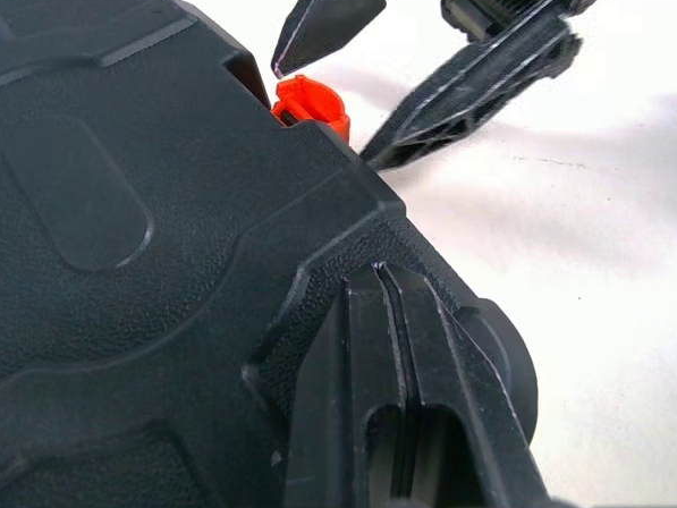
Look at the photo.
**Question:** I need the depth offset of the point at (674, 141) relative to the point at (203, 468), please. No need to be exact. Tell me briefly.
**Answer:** The gap is 116 millimeters.

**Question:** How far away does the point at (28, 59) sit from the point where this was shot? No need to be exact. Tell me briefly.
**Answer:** Approximately 127 millimeters.

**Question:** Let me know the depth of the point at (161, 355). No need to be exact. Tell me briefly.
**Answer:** The camera is 88 millimeters from the point at (161, 355).

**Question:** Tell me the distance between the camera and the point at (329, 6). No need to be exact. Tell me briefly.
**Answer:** That's 152 millimeters.

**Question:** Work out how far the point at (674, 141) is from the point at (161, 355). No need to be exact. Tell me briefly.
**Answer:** Just about 225 millimeters.

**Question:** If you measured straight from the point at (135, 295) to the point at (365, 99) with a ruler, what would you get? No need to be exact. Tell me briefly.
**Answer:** The distance is about 146 millimeters.

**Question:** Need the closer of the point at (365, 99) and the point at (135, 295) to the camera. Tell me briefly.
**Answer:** The point at (135, 295) is closer to the camera.

